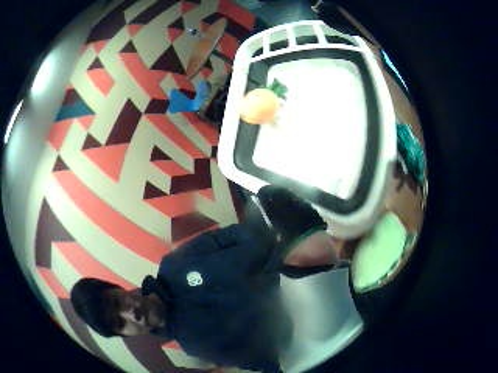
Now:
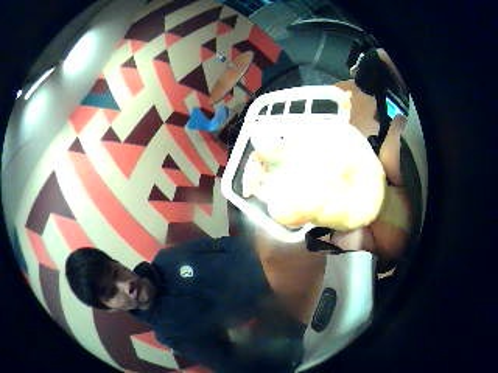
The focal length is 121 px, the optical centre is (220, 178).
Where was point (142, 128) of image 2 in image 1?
[121, 125]
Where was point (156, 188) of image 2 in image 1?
[149, 185]
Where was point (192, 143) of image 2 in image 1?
[177, 128]
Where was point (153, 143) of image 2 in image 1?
[136, 138]
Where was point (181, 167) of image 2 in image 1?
[171, 155]
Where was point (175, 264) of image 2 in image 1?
[180, 273]
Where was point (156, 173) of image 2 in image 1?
[146, 168]
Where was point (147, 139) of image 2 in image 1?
[128, 135]
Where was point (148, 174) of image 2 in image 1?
[138, 172]
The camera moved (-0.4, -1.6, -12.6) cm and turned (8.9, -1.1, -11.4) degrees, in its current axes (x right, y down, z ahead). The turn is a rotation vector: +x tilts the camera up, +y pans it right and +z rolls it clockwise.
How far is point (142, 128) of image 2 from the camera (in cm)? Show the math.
Same point in image 1: (121, 125)
Lens distortion: too large to triangulate
Depth by eye ≈ 145.8 cm
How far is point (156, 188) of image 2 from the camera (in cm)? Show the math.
Same point in image 1: (149, 185)
Lens distortion: too large to triangulate
Depth by eye ≈ 130.1 cm
